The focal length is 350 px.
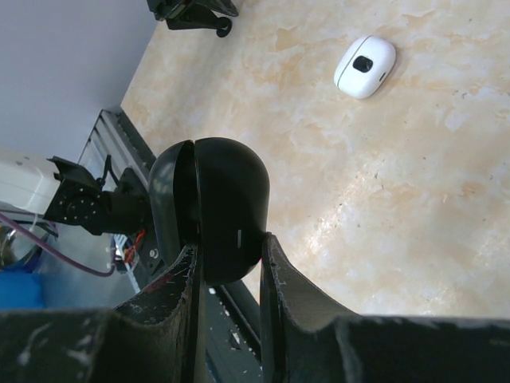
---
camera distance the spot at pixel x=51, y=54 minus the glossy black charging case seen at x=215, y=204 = 50 cm
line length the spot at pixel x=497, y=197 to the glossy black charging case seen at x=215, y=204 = 22 cm
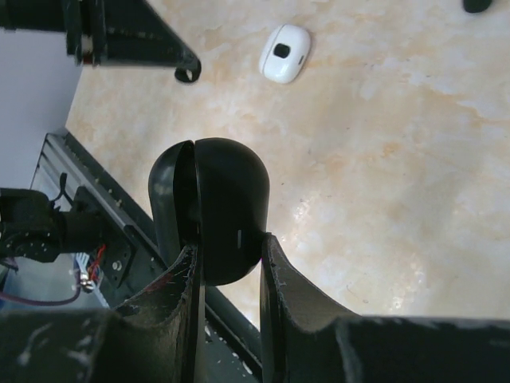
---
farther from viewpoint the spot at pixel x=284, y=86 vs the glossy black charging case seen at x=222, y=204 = the spot at pixel x=284, y=86
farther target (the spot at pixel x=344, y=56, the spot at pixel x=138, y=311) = the spot at pixel x=344, y=56
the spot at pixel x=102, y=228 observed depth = 51 cm
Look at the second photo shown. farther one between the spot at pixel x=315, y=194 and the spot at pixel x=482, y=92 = the spot at pixel x=315, y=194
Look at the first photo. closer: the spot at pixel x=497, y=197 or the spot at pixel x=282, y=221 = the spot at pixel x=497, y=197
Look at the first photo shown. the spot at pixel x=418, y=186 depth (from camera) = 28 cm
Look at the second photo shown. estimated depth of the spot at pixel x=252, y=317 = 35 cm
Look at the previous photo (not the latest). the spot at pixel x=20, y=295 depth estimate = 72 cm
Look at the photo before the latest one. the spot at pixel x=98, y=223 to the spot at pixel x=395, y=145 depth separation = 17 cm
